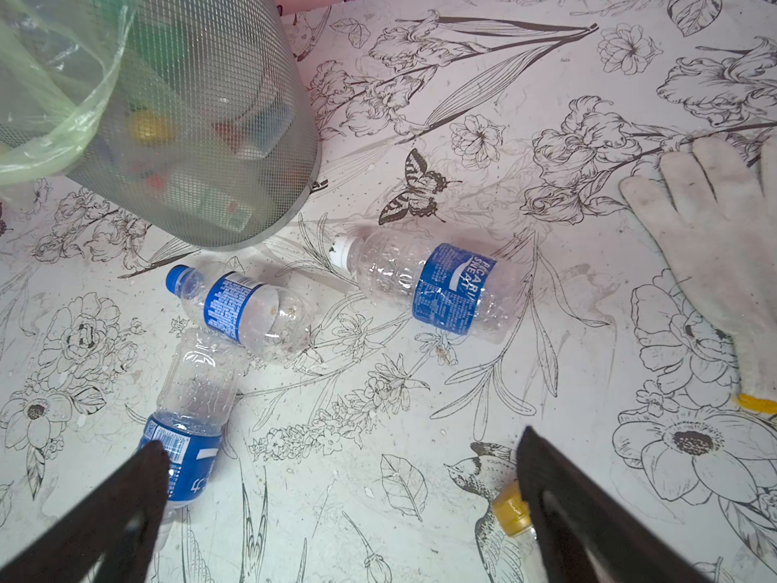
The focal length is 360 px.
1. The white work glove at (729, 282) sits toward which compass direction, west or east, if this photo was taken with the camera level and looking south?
West.
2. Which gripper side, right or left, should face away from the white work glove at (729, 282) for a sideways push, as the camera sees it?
Left.
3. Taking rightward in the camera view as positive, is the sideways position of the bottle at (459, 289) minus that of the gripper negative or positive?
Positive.
